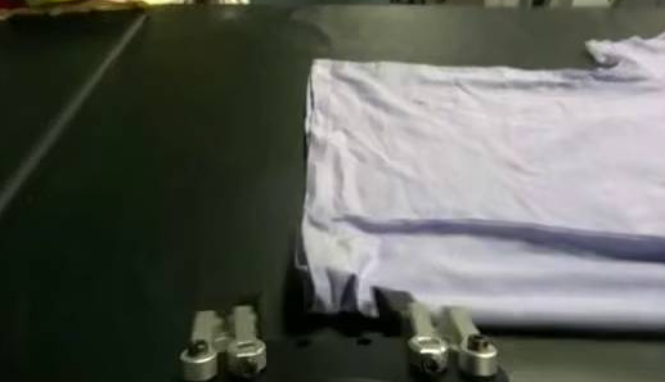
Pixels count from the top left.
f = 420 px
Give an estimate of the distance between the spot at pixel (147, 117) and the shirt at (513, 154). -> 13.1 in
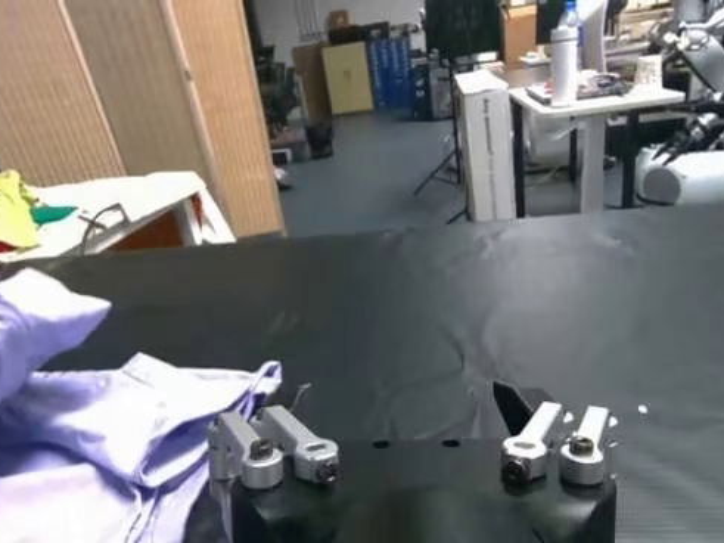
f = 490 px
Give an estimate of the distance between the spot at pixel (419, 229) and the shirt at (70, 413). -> 18.2 in
